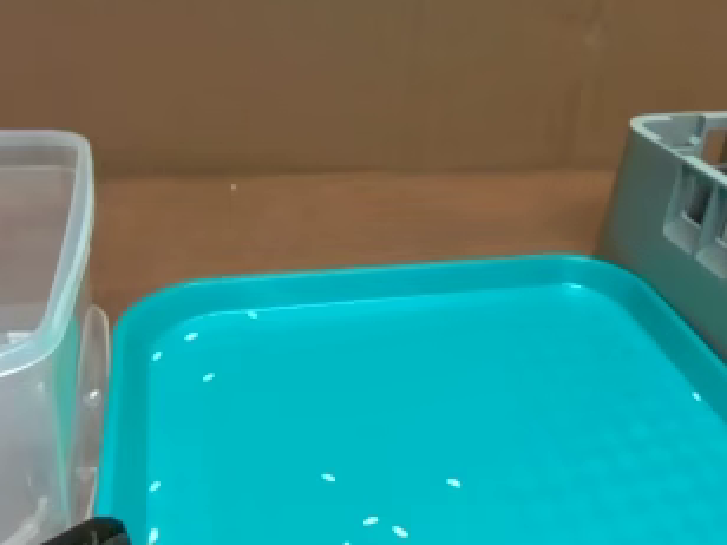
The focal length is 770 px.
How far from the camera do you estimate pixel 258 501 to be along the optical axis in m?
0.32

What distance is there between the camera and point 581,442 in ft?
1.15

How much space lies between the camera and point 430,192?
0.60 meters

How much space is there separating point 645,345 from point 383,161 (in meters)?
0.28

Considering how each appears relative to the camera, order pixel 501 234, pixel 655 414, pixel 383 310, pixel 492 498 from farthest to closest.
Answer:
pixel 501 234
pixel 383 310
pixel 655 414
pixel 492 498

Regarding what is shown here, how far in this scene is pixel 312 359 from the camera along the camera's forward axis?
1.325 ft

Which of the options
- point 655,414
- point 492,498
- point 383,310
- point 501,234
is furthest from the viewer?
point 501,234

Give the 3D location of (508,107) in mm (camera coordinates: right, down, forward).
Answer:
(119, -135, 619)

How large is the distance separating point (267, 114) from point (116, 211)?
12.8 cm

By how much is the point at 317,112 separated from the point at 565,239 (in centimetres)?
21.1

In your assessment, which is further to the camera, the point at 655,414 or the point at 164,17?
the point at 164,17

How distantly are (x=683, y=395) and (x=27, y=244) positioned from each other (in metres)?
0.33

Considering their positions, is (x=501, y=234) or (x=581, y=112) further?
(x=581, y=112)

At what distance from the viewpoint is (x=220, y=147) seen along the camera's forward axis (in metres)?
0.60

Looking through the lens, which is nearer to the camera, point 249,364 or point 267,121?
point 249,364

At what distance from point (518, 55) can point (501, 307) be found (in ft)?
0.81

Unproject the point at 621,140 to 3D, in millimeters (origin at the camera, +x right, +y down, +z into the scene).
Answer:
(227, -117, 650)

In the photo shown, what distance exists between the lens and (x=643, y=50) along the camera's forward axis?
610mm

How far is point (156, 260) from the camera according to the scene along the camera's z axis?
49.6 centimetres

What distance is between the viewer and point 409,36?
0.58 m

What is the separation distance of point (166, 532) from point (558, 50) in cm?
46.3

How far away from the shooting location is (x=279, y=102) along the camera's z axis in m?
0.59

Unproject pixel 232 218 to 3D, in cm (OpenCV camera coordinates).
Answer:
(-8.6, -3.7, 55.1)
